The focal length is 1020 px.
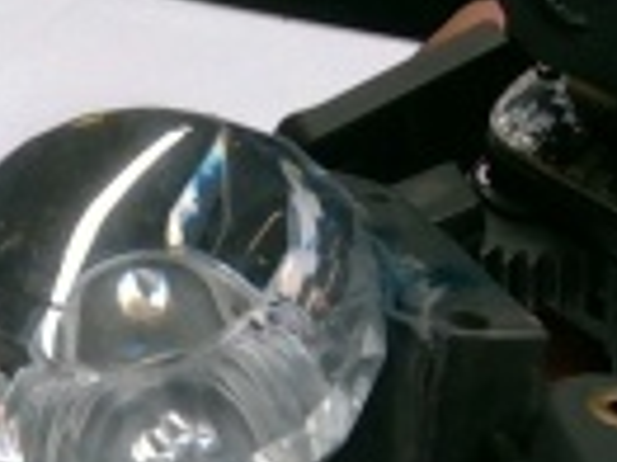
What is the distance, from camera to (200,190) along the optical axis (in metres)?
0.098

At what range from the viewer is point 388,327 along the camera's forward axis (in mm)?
93

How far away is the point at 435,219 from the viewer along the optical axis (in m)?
0.146

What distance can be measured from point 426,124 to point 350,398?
84mm

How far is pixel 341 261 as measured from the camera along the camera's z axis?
95 mm

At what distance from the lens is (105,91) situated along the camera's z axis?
441 millimetres

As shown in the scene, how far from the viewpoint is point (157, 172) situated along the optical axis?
99mm

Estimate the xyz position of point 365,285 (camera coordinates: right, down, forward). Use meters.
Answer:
(0.005, 0.005, 0.095)

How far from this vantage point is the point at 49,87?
0.437 m

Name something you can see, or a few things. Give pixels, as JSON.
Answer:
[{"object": "clear faceted knob", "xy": [134, 337]}]

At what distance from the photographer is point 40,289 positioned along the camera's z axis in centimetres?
8.9

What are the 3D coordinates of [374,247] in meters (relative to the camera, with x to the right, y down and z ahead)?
(0.006, 0.002, 0.100)
